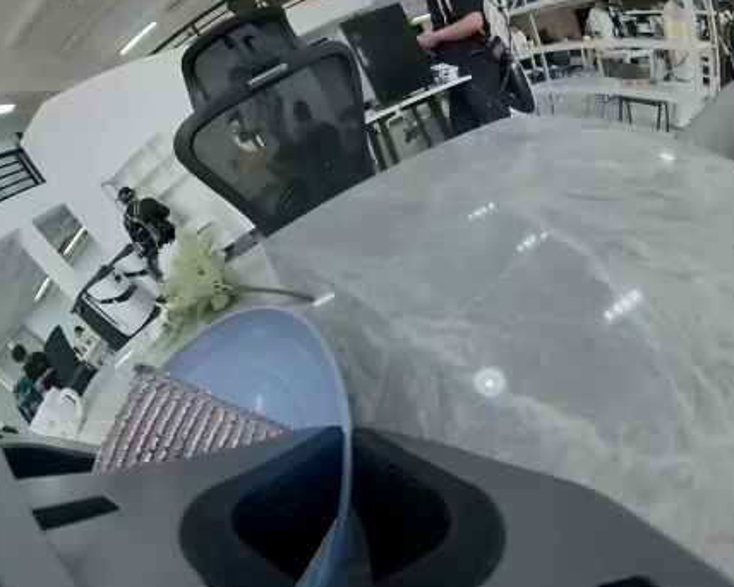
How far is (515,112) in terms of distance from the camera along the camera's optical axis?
1.245 meters

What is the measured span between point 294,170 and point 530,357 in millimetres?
711

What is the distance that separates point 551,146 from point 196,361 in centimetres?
42.4

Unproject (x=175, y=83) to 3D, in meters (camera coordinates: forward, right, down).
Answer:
(2.126, -2.206, -2.522)

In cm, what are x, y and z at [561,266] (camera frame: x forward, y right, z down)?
(13.6, 11.6, -1.6)

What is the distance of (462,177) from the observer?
10.68 inches

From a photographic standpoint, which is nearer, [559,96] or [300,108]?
[300,108]

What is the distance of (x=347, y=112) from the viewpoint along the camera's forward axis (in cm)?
64.2

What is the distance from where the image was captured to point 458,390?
0.382 feet

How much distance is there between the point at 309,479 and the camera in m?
0.076

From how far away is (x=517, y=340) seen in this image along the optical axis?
0.120m

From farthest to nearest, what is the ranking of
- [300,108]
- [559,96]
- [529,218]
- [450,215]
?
1. [559,96]
2. [300,108]
3. [450,215]
4. [529,218]

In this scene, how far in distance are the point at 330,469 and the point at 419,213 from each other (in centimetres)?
23.2

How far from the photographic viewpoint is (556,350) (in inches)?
4.21

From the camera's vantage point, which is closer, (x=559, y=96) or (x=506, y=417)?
(x=506, y=417)

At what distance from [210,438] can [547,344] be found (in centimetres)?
15.5

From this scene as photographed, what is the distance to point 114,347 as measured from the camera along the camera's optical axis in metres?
2.317

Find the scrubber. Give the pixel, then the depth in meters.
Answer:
[186, 423], 0.085 meters
